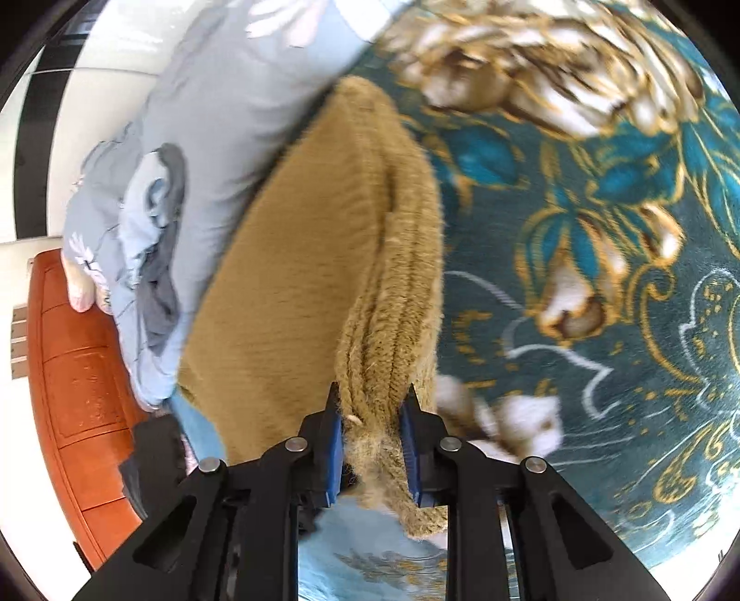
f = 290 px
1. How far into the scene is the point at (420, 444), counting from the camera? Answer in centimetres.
8.0
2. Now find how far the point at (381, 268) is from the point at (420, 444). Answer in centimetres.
7.1
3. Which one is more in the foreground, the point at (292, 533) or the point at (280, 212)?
point at (292, 533)
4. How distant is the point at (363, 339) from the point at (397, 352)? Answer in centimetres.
1.4
